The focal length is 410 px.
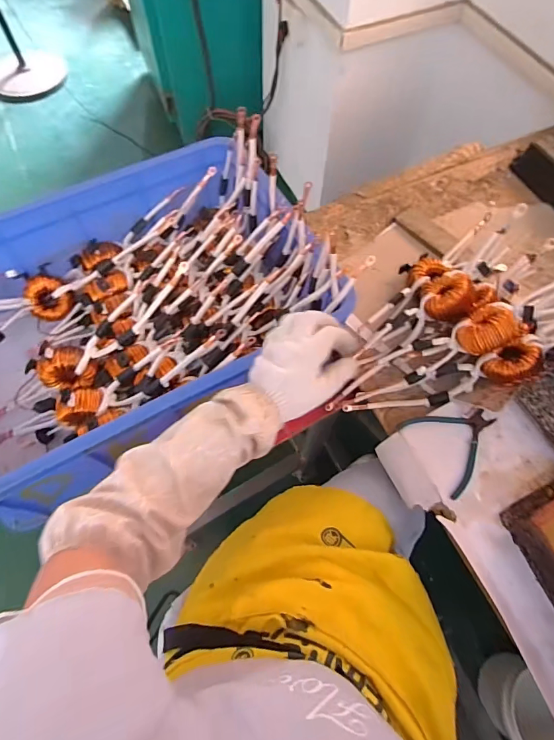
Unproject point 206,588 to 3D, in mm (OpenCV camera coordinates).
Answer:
(-88, 272, 511)

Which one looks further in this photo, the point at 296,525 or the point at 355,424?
the point at 355,424

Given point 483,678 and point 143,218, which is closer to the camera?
point 143,218

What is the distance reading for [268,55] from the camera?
1444 millimetres

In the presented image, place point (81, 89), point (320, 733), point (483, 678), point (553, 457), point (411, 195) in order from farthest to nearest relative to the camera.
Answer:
1. point (81, 89)
2. point (483, 678)
3. point (411, 195)
4. point (553, 457)
5. point (320, 733)

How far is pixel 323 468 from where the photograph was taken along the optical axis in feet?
3.978

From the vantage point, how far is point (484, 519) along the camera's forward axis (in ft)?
1.835

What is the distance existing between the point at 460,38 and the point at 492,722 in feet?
5.936

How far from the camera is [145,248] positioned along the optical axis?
0.705 meters

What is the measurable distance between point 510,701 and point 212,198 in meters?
1.263

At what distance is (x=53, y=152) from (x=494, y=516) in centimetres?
226.9

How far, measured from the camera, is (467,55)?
4.090 feet

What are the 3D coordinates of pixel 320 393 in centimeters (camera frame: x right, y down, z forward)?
(4.6, 2.5, 43.6)

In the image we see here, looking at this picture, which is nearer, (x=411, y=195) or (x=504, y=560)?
(x=504, y=560)

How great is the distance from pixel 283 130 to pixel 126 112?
39.61 inches

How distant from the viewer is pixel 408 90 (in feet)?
4.273

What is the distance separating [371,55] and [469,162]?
0.521 meters

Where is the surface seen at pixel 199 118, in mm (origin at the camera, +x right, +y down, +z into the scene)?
(-318, -1030, 1679)

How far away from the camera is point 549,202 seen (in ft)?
2.765

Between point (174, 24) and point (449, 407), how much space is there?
163.0 cm

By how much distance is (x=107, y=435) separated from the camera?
50.4 cm

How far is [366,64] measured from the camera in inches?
46.20

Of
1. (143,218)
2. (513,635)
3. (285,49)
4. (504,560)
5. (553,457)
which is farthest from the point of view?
(285,49)
